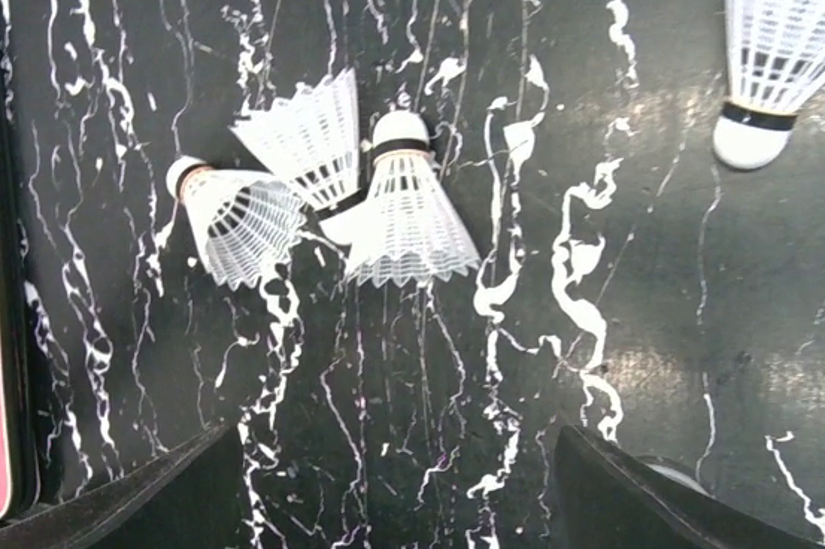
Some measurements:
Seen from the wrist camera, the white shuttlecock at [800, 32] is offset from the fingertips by 13.5 centimeters right.
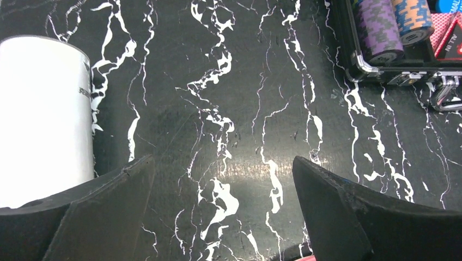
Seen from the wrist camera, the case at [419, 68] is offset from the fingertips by 20.4 centimeters right.
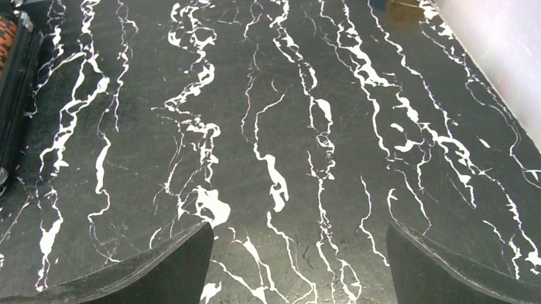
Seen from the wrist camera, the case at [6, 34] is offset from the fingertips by 29.2 centimeters left.
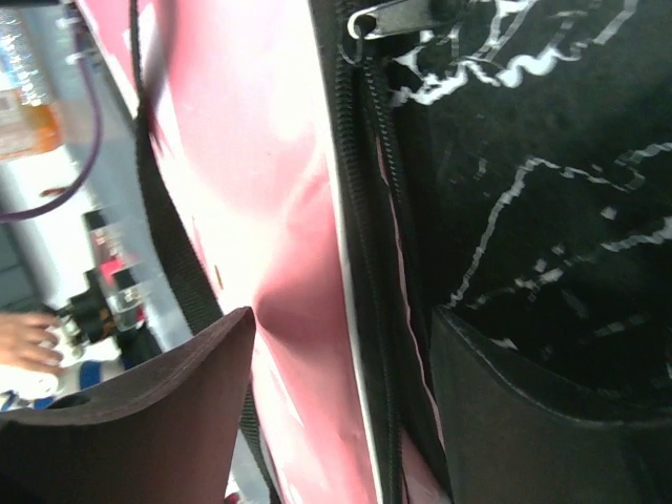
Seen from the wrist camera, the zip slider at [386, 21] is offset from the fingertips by 1.2 centimeters right.
